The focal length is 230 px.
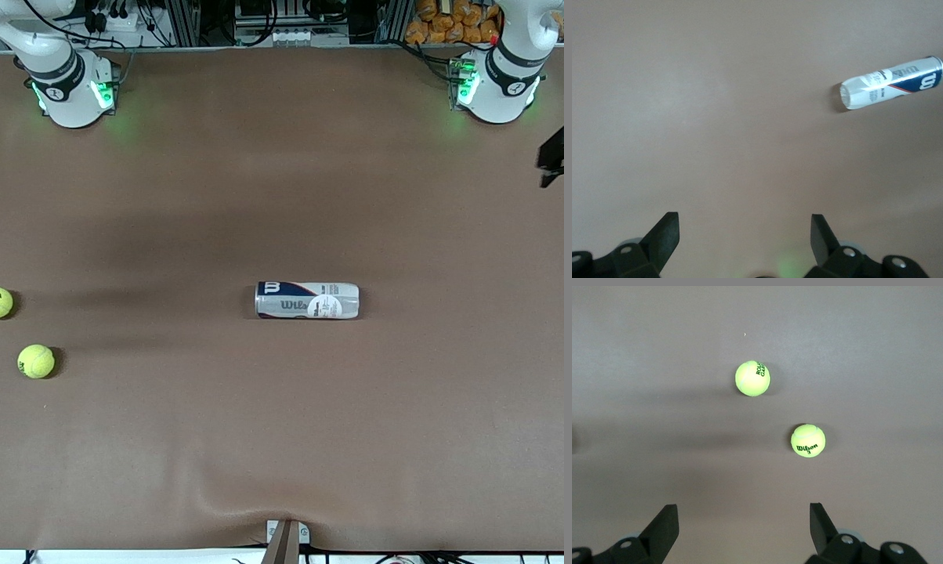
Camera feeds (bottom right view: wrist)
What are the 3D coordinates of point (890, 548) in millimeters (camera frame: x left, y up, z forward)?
(-57, -53, 96)

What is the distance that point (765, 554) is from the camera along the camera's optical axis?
572 millimetres

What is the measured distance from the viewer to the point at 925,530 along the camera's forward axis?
21.01 inches

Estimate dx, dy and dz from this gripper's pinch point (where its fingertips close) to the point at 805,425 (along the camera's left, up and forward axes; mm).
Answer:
(-106, 61, 292)

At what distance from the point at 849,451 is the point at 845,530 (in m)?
0.205

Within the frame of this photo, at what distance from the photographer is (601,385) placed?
0.484 m

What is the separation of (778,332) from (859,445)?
0.970 ft

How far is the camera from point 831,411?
475mm

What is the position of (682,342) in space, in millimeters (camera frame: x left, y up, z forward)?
(155, 171, 455)

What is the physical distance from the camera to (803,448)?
43.6cm

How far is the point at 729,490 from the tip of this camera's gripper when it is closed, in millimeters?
384

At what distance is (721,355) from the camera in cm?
45.9

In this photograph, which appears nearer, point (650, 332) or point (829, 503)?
point (650, 332)

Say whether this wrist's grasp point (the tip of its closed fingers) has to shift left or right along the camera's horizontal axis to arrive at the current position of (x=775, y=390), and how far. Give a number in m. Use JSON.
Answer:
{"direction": "right", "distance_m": 0.046}

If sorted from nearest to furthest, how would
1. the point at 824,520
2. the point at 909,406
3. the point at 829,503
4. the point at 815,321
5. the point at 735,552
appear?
the point at 824,520, the point at 815,321, the point at 909,406, the point at 829,503, the point at 735,552

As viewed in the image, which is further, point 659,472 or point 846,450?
point 659,472

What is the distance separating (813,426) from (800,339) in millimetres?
175

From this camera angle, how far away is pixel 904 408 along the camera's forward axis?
46.6cm

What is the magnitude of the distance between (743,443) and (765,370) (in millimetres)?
173

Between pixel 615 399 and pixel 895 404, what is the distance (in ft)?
1.974

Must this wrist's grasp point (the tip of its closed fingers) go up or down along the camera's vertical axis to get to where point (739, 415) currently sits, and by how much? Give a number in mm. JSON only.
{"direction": "up", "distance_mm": 81}

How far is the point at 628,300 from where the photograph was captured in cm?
44.1

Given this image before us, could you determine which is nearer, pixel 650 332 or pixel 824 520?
pixel 824 520

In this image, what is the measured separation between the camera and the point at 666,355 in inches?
18.23

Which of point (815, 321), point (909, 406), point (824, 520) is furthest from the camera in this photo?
point (909, 406)

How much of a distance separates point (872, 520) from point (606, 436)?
655 millimetres

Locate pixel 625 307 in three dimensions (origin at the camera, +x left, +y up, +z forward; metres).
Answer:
(0.267, 0.238, 0.444)
